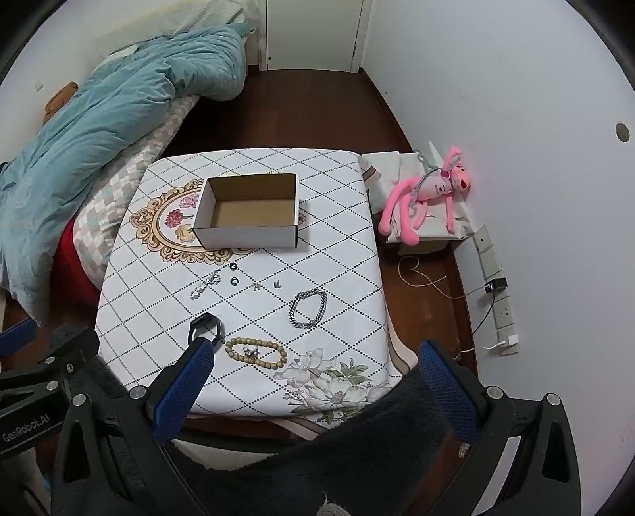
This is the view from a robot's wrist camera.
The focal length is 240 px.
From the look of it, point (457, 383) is 7 cm from the camera.
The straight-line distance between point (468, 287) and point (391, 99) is 131 cm.
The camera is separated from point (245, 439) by 34 cm.
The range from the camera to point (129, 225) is 44 cm.
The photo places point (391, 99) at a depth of 130 cm.
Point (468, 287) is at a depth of 80 cm.
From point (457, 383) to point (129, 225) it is 62 cm.
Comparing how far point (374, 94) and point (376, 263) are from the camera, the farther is point (374, 94).
